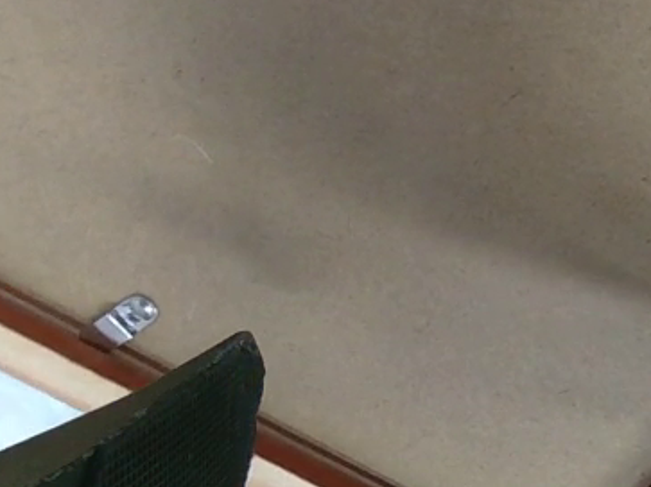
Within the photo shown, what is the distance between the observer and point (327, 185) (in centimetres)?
15.8

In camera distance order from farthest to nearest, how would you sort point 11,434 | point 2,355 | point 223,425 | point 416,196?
1. point 11,434
2. point 2,355
3. point 416,196
4. point 223,425

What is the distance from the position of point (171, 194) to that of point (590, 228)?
87 millimetres

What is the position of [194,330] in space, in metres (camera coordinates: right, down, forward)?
(-0.029, 0.020, 0.188)

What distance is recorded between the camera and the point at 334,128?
152 millimetres

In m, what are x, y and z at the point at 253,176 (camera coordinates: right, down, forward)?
(-0.014, -0.014, 0.164)

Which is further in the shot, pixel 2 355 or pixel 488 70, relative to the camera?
pixel 2 355

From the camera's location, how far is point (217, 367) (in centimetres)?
13.0

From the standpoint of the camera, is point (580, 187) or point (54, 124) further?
point (54, 124)

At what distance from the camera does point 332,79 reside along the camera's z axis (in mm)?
148

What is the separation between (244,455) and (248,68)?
7.2 centimetres

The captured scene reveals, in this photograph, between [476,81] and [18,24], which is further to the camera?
[18,24]

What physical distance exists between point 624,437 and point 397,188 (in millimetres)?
74

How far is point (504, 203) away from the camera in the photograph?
146mm

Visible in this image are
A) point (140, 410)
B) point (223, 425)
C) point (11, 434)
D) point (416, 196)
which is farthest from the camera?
point (11, 434)

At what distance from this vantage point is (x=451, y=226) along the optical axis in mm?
152

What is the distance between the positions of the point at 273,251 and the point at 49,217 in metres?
0.052

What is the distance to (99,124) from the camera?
0.171 metres

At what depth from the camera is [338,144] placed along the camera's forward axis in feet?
0.503

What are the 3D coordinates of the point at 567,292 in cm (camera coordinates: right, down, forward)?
(4.8, 1.0, 14.9)

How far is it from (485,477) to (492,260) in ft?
0.190

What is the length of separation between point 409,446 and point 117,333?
7.3 centimetres

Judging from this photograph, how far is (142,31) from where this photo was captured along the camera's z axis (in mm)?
157
